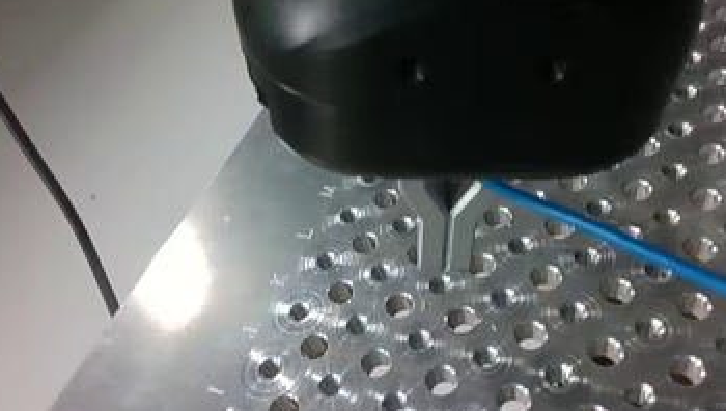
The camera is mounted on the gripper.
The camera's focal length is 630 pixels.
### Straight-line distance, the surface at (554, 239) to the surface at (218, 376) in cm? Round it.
11 cm

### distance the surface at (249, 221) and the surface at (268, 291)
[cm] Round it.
3 cm

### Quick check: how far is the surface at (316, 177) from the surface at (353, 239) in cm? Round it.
4 cm

